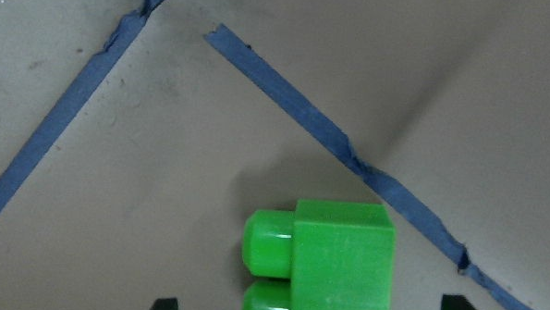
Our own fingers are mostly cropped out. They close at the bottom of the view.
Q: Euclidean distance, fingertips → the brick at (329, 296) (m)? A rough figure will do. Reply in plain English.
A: Distance from the fingertips to the brick at (329, 296): 0.01 m.
